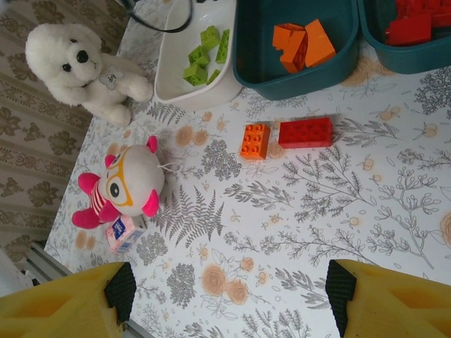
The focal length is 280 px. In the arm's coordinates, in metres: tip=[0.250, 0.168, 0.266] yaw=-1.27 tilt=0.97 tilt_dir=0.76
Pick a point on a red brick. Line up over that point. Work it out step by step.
Red brick: at (305, 132)
Spot straight below the gripper: (359, 276)
Error right in the image ≈ -0.029 m
Error up in the image ≈ 0.171 m
Image right, in the arm's axes = (cos(yaw), sin(yaw)) = (cos(-1.27), sin(-1.27)) = (0.296, -0.955)
Image up, in the arm's axes = (-sin(yaw), cos(yaw)) = (0.955, 0.296)
Move = error right * image right + error up * image up = -0.029 * (0.296, -0.955) + 0.171 * (0.955, 0.296) = (0.155, 0.078) m
New position = tip + move = (0.250, 0.168) + (0.155, 0.078) = (0.405, 0.246) m
Length of the move = sqrt(0.155^2 + 0.078^2) = 0.174 m
Lined up already (within 0.02 m)? 0.174 >= 0.02, so no
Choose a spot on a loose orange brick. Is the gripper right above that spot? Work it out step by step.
Loose orange brick: at (255, 140)
Spot straight below the gripper: (359, 276)
Error right in the image ≈ -0.100 m
Error up in the image ≈ 0.182 m
Image right, in the arm's axes = (cos(yaw), sin(yaw)) = (cos(-1.27), sin(-1.27)) = (0.296, -0.955)
Image up, in the arm's axes = (-sin(yaw), cos(yaw)) = (0.955, 0.296)
Move = error right * image right + error up * image up = -0.100 * (0.296, -0.955) + 0.182 * (0.955, 0.296) = (0.144, 0.149) m
New position = tip + move = (0.250, 0.168) + (0.144, 0.149) = (0.394, 0.317) m
Length of the move = sqrt(0.144^2 + 0.149^2) = 0.207 m
Lined up (within 0.02 m)? 0.207 >= 0.02, so no
